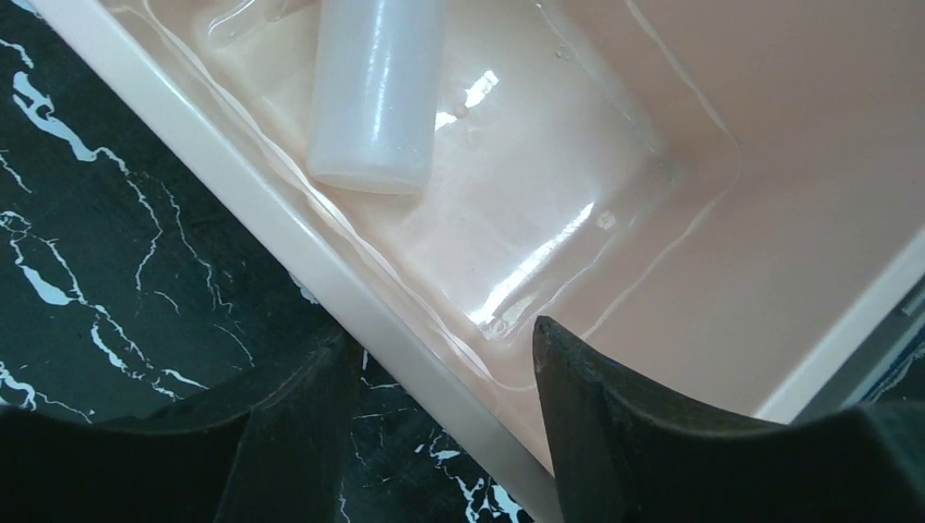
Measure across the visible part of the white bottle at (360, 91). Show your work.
Real span: about 5.6 cm
Edges: (314, 87), (436, 99)
Apparent span = sqrt((436 - 314)^2 + (99 - 87)^2) = 123 px
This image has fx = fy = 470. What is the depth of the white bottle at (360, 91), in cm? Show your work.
Depth = focal length * real span / apparent span = 470 * 5.6 / 123 = 21.4 cm
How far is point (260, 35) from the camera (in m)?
0.242
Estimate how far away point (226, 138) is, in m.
0.109
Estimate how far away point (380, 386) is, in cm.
26.1
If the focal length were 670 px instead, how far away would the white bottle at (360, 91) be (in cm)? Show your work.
Depth = focal length * real span / apparent span = 670 * 5.6 / 123 = 30.5 cm
